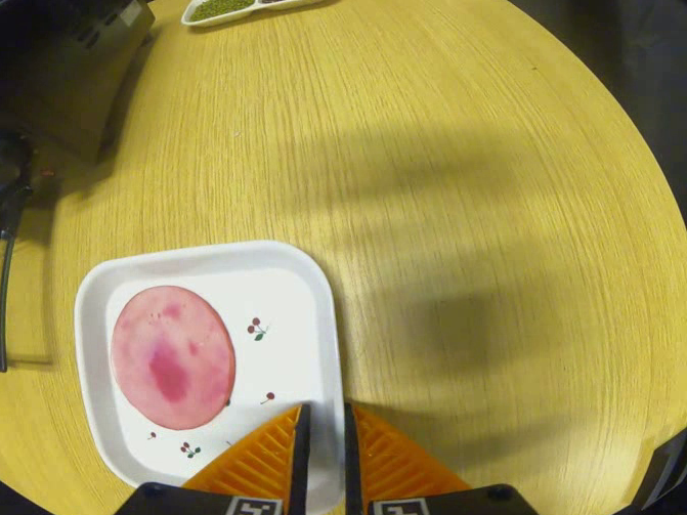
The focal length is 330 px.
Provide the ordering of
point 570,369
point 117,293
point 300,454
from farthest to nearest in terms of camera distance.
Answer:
point 117,293, point 570,369, point 300,454

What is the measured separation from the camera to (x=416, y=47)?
0.190m

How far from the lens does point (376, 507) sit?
59mm

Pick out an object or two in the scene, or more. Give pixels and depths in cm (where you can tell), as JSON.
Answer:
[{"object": "black toaster oven", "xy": [30, 63]}, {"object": "bare wooden tabletop", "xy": [449, 207], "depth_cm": 15.4}, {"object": "white square plate", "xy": [286, 309], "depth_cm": 14.5}]

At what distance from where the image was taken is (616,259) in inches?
5.25

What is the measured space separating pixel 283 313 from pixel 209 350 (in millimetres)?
42

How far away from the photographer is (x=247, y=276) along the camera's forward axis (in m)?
0.151

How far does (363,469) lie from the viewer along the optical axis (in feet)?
0.272

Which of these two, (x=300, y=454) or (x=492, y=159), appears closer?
(x=300, y=454)

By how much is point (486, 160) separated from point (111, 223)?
0.235 m

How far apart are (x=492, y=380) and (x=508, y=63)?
24.2 cm

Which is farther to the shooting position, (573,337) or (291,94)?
(291,94)

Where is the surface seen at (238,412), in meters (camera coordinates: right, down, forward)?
(-0.049, 0.083, 0.133)

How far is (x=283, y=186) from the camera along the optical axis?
0.168m

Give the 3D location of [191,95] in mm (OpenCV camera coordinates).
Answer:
(-113, -143, 202)

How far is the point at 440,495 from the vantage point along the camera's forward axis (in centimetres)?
6.1

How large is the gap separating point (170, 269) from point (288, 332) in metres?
0.072

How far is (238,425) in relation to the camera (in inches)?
5.16
